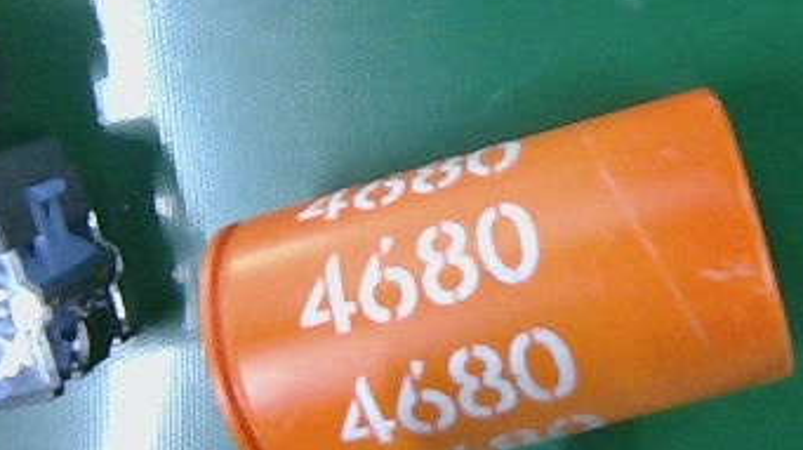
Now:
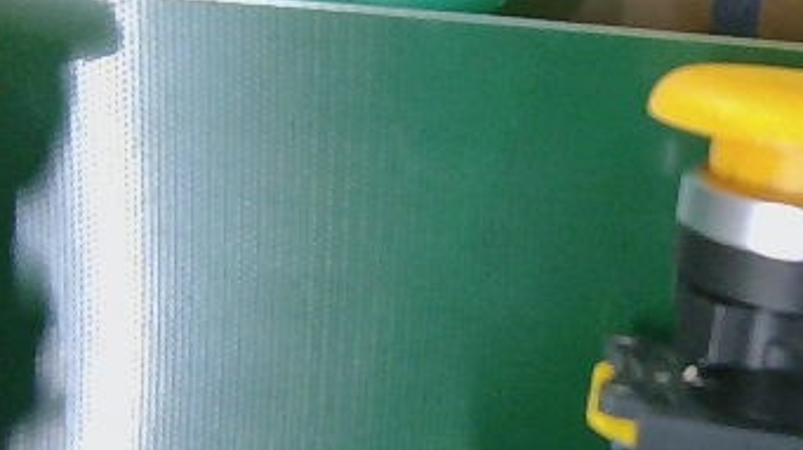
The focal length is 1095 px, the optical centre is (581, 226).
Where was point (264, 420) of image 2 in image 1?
hidden
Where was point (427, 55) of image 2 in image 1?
out of view
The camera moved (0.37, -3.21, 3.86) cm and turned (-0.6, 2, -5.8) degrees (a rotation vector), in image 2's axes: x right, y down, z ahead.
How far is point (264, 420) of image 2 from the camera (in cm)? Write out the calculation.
Same point in image 1: hidden, so can't triangulate
Depth by eye ~ 15.0 cm
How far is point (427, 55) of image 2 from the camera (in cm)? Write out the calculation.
Same point in image 1: out of view, so can't triangulate
Depth by eye ~ 14.5 cm
